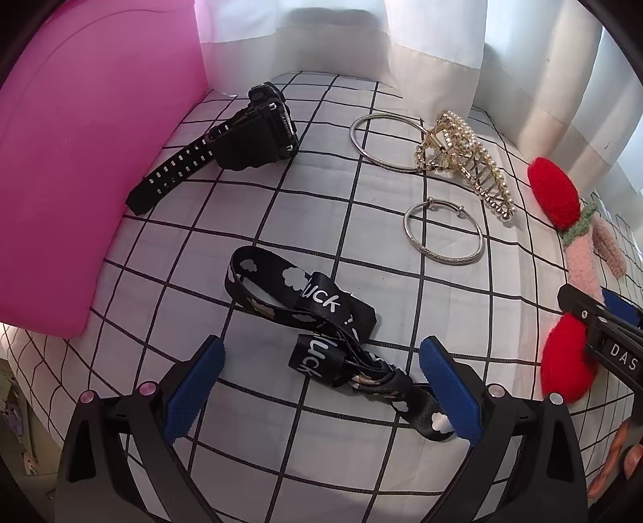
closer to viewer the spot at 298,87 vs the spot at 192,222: The spot at 192,222
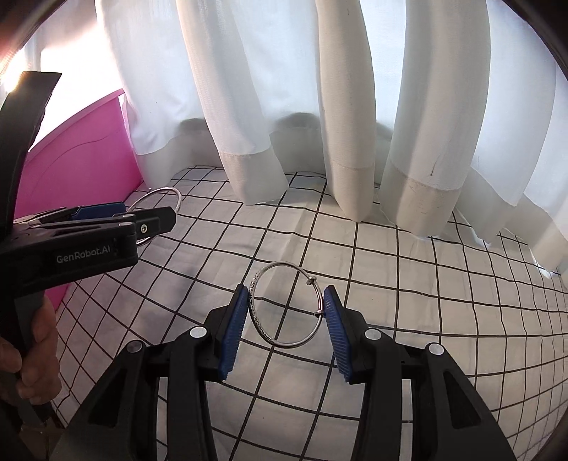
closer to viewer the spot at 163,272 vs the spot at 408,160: The spot at 408,160
